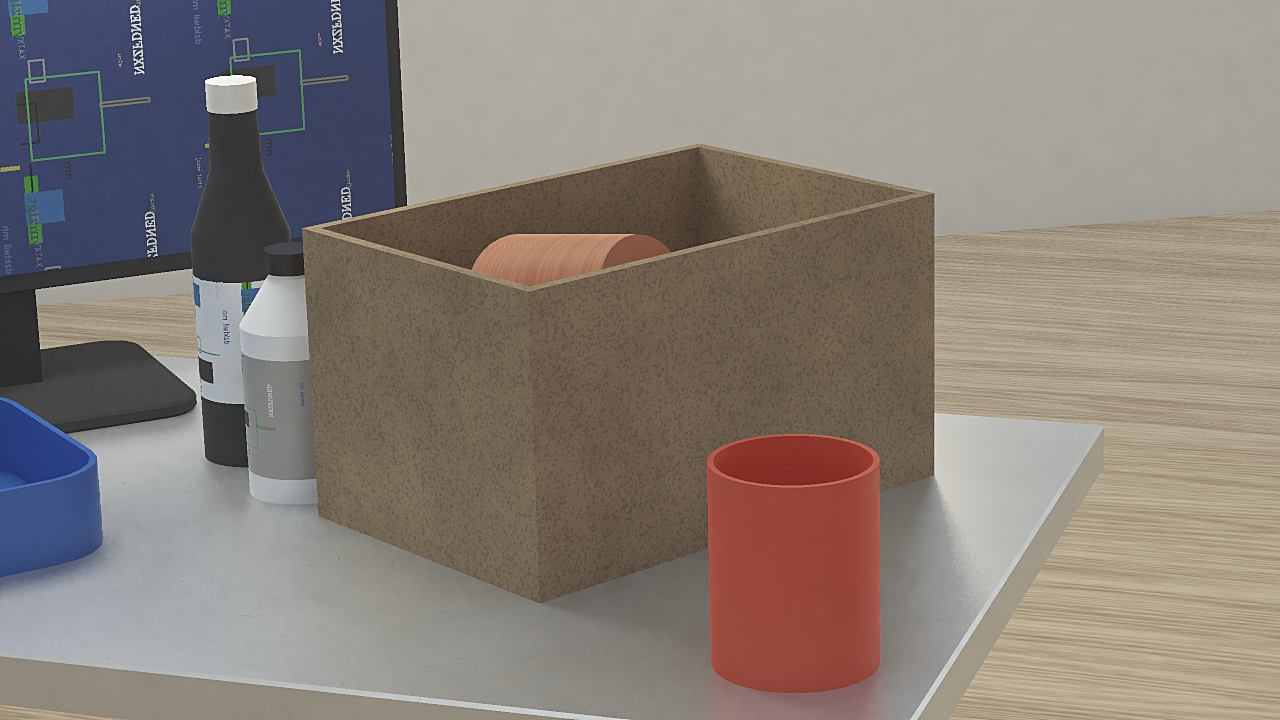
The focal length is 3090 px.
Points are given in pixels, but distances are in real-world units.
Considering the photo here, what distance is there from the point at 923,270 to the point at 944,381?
2381mm

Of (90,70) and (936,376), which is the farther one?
(936,376)

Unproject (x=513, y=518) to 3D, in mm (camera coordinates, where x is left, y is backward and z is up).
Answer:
(67, -1627, -84)

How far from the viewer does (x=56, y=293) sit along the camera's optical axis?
4647 mm

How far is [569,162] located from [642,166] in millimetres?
2891

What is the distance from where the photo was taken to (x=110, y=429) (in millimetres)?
1943

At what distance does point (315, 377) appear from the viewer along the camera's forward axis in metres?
1.74

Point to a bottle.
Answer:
[230, 258]

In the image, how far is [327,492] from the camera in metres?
1.76

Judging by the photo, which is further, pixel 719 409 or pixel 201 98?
pixel 201 98

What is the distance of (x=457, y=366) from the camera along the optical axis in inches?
64.47

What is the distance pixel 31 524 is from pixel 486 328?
28.5 cm

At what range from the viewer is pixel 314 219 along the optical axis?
205.7 centimetres

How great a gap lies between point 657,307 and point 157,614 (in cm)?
30.9

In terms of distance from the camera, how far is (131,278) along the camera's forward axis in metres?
4.66

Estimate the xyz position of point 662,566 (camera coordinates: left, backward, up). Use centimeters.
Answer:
(-1.2, -167.5, -11.2)

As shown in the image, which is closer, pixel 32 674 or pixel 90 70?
pixel 32 674

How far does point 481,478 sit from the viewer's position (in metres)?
1.64
